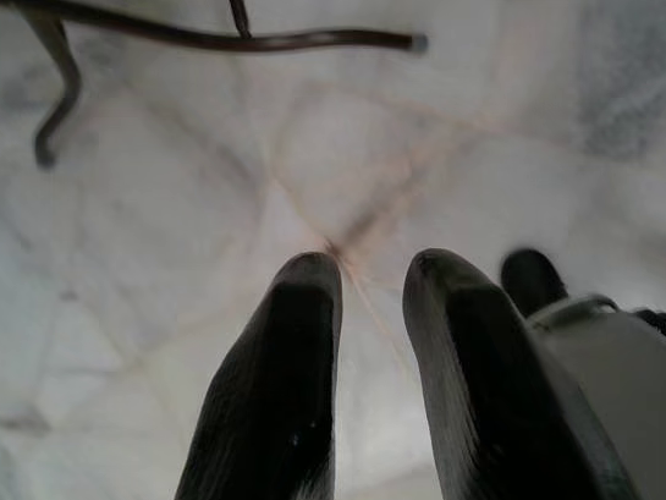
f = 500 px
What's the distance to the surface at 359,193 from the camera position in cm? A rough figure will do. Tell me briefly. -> Approximately 69 centimetres.
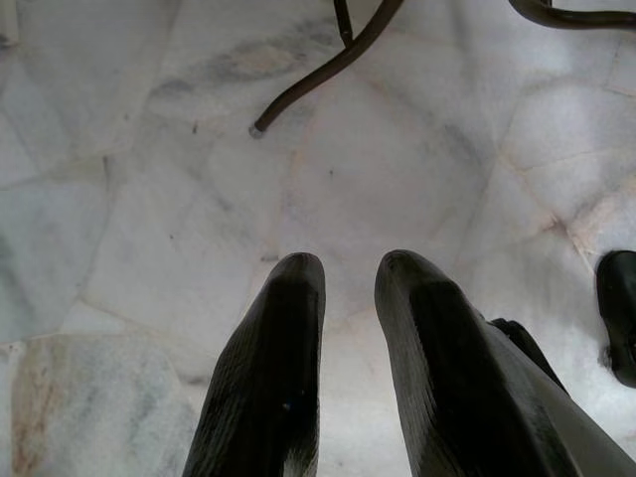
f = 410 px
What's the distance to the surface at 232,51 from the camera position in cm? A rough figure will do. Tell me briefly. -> Approximately 75 centimetres.
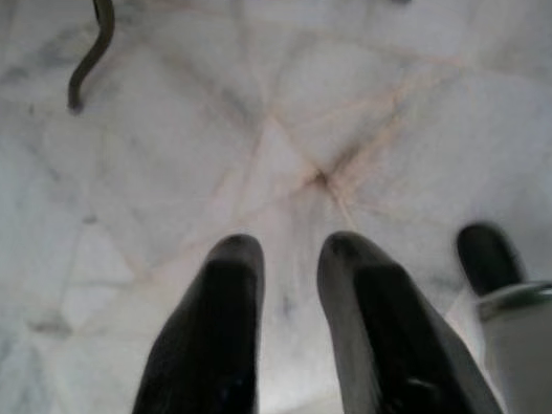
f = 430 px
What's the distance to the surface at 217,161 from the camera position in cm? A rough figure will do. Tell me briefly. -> Approximately 76 centimetres.
